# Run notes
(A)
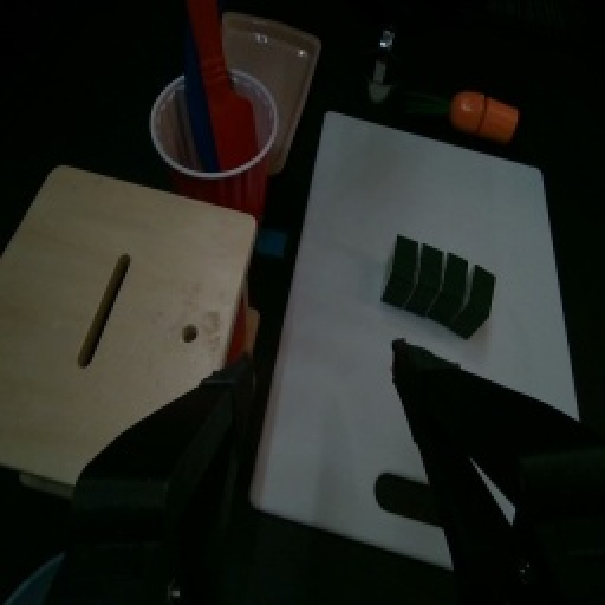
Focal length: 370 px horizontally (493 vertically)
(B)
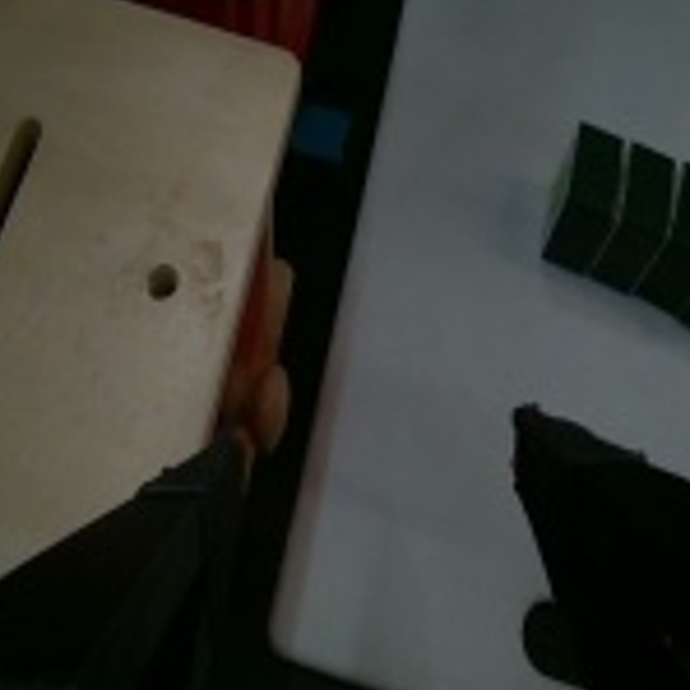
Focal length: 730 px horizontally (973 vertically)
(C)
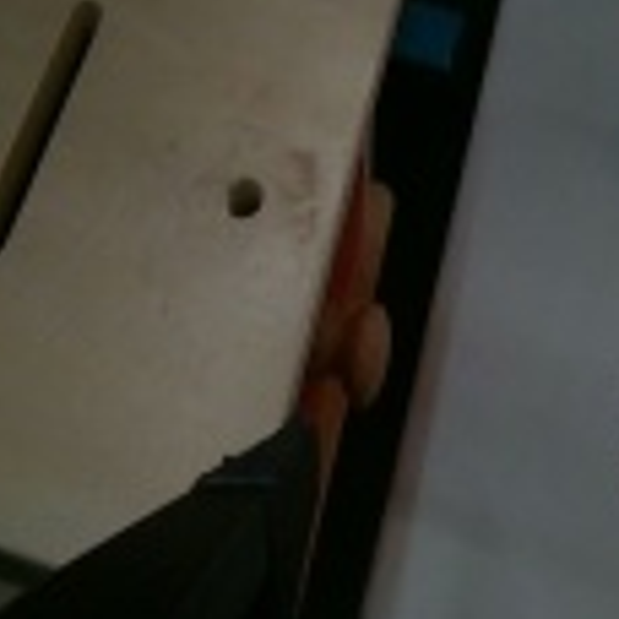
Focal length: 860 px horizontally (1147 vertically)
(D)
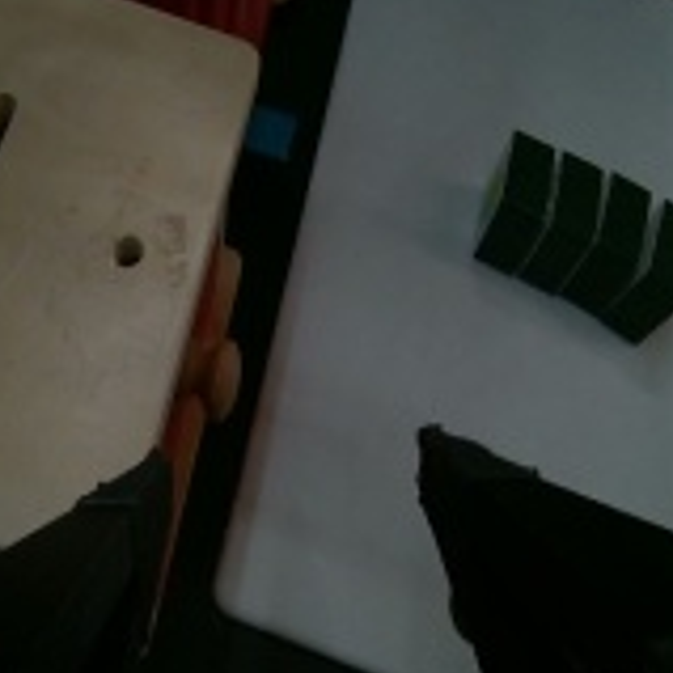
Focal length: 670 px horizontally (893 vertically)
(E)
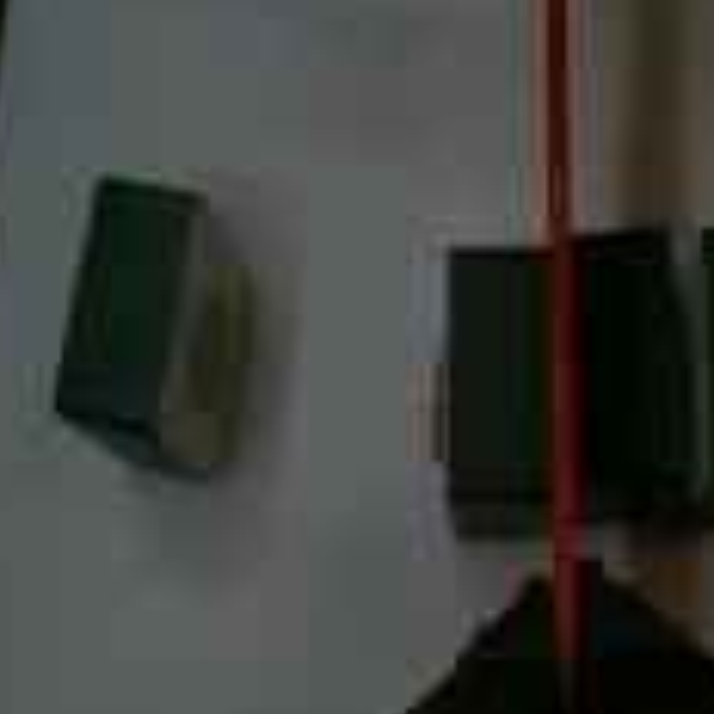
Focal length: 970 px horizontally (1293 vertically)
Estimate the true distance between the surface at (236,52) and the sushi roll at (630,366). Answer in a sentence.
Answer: The vector from the surface at (236,52) to the sushi roll at (630,366) has a length of 111 mm.
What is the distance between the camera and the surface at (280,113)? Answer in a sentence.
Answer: Seen from the camera, the surface at (280,113) lies at a depth of 223 mm.
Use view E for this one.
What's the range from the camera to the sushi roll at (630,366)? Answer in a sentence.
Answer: The range from the camera to the sushi roll at (630,366) is 161 mm.
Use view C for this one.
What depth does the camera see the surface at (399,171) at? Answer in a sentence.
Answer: From where the picture was taken, the surface at (399,171) is about 316 mm away.
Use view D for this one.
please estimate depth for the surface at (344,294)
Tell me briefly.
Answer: The camera depth at the surface at (344,294) is 312 mm.
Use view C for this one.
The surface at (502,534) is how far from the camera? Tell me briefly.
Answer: The surface at (502,534) sits 270 mm from the camera.
